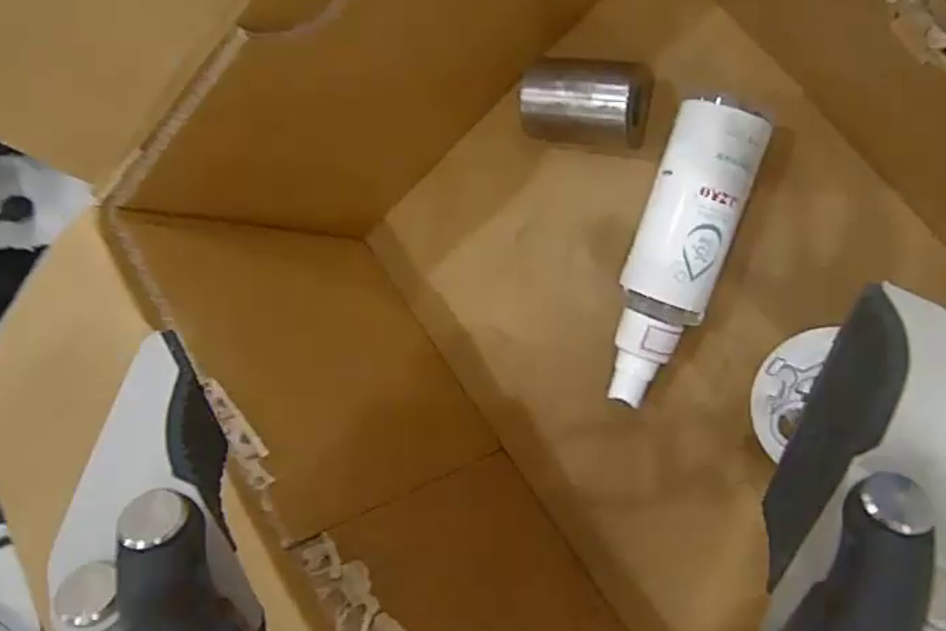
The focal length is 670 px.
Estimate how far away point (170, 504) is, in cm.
8.1
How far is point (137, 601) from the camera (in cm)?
7.2
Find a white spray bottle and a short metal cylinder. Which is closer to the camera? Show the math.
White spray bottle: pixel (691, 221), depth ≈ 26.9 cm
Short metal cylinder: pixel (582, 104), depth ≈ 30.0 cm
Depths: 26.9 < 30.0
Answer: white spray bottle
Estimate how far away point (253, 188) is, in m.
0.29
